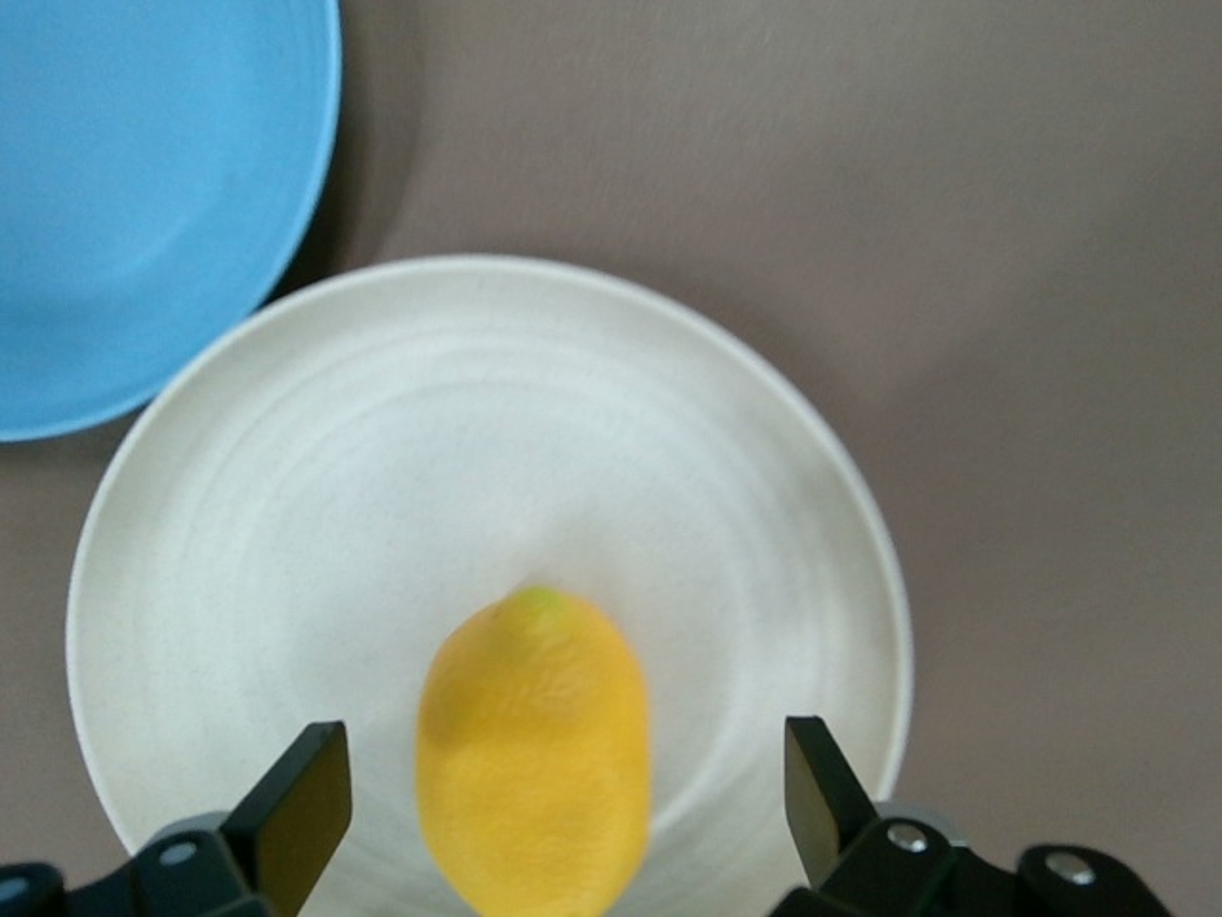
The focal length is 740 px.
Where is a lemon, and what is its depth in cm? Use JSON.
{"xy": [531, 726], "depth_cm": 18.0}
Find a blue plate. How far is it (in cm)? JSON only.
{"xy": [167, 125], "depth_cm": 20.1}
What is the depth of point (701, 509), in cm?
20.9
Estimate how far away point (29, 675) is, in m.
0.232
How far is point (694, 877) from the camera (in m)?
0.221
